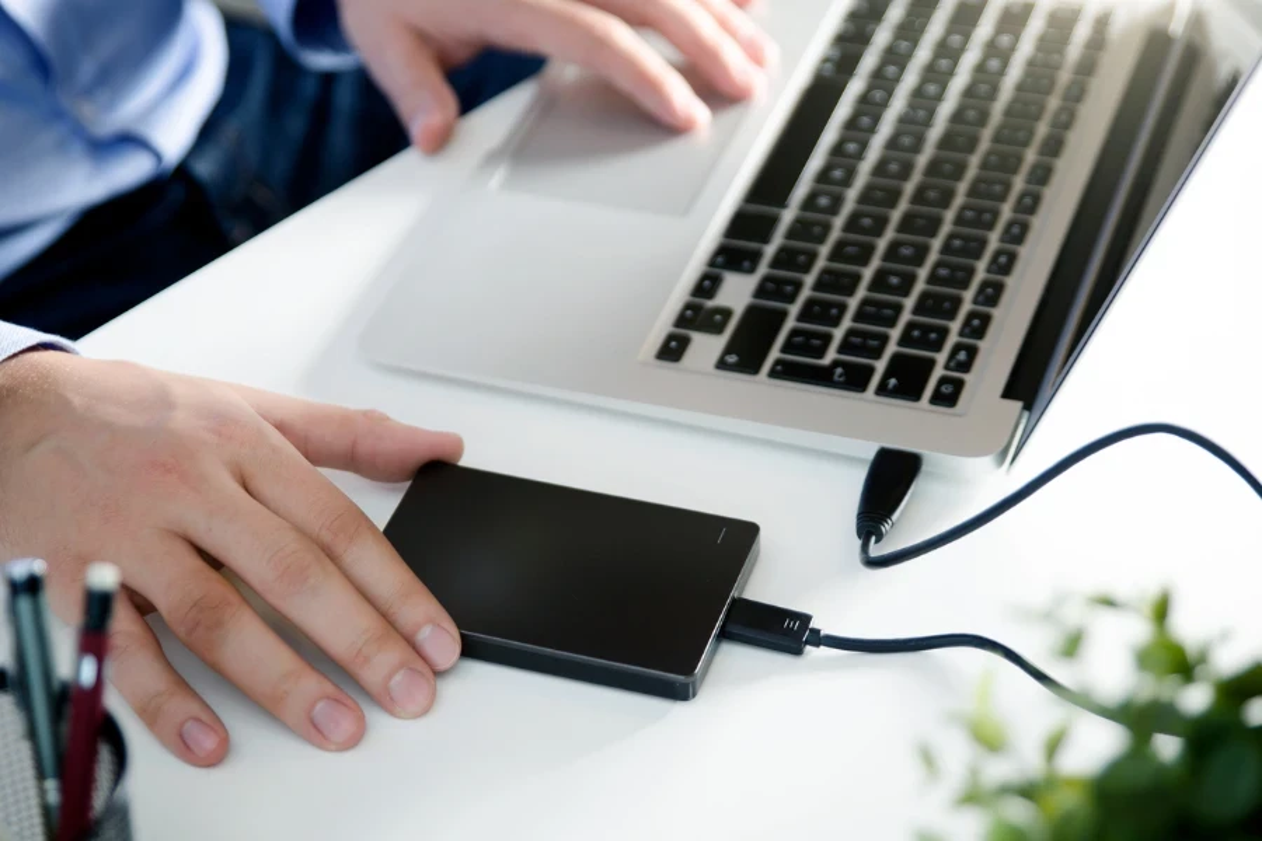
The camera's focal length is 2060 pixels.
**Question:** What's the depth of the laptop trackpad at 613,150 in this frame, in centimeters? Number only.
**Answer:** 80.7

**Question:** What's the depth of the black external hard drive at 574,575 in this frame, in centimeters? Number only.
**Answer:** 64.1

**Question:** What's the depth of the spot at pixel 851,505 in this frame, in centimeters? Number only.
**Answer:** 67.5

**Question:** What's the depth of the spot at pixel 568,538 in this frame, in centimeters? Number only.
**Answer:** 65.3

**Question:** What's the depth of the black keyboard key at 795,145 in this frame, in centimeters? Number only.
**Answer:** 79.7

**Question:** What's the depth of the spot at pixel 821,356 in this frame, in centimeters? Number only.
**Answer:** 70.1

